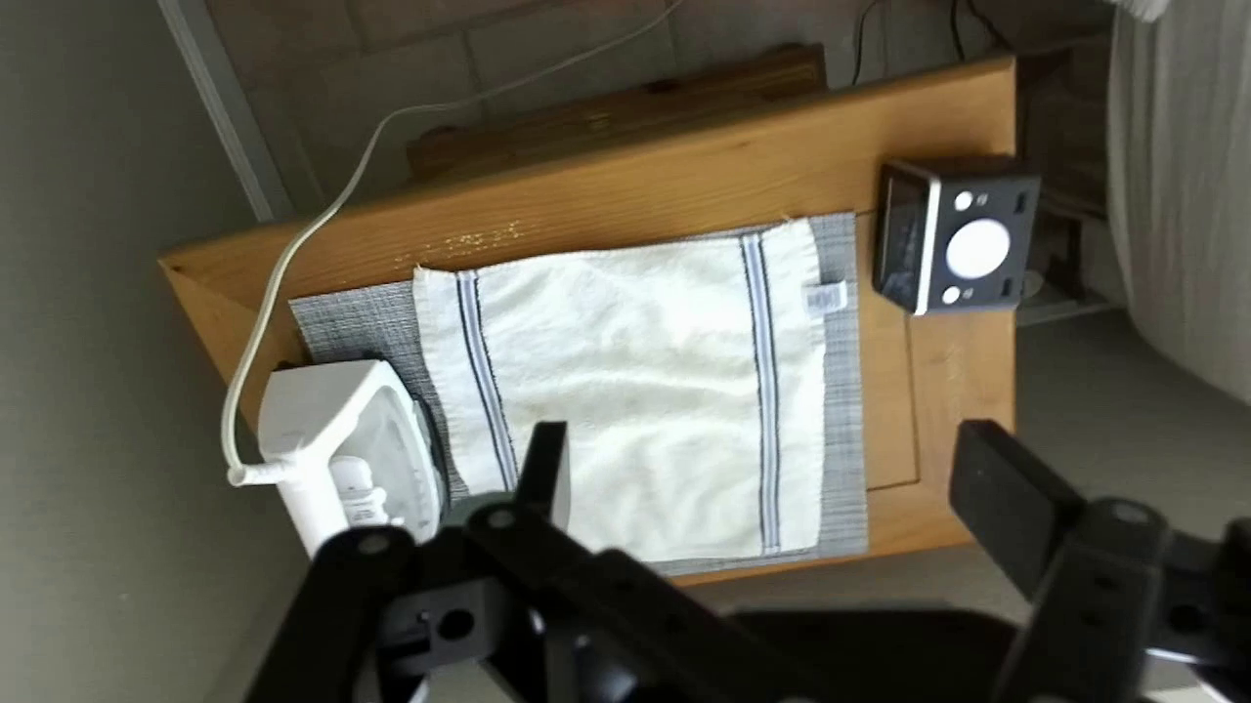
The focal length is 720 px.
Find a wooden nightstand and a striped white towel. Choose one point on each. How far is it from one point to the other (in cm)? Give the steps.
Wooden nightstand: pixel (636, 199), depth ≈ 53.3 cm
Striped white towel: pixel (644, 391), depth ≈ 58.9 cm
Offset in the image plane ≈ 14.5 cm
Depth offset = 58.9 - 53.3 = 5.6 cm
Total distance = √(offset in the image plane² + depth offset²) = √(14.5² + 5.6²) = 15.5 cm
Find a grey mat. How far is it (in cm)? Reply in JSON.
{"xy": [843, 411], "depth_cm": 60.9}
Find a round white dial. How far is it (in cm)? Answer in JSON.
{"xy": [977, 248], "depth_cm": 47.5}
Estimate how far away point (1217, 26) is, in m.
0.624
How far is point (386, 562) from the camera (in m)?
0.103
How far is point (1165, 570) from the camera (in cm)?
10.6
